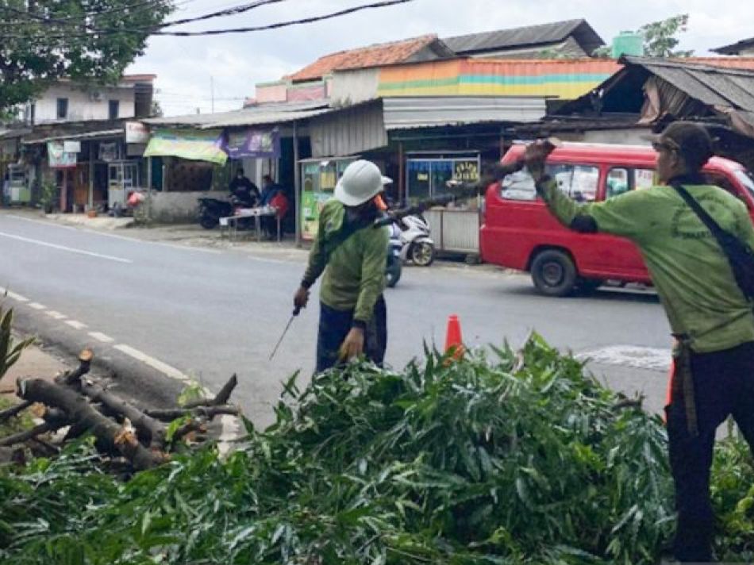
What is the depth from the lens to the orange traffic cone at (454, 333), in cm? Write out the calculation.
Edge pixels: (454, 314), (454, 358)
Actual size across the line of sight: about 30.7 cm
Size in the image = 358 - 314 = 44 px
Focal length: about 1180 px
Distance from the camera = focal length * actual size / size in the image = 1180 * 30.7 / 44 = 823.3 cm
